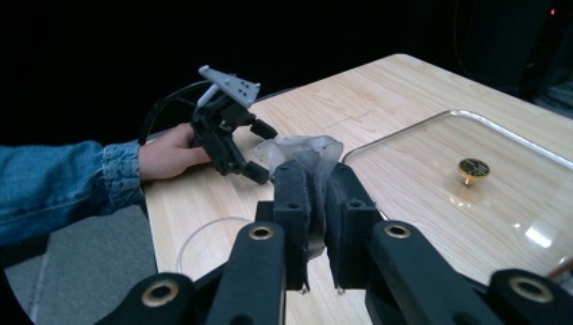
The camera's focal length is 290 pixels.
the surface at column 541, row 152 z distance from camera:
0.388 m.
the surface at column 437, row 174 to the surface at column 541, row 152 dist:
0.145 m.
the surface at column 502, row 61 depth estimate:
1.389 m.
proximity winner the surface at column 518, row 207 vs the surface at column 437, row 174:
The surface at column 518, row 207.
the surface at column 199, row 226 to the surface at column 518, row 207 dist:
0.374 m.
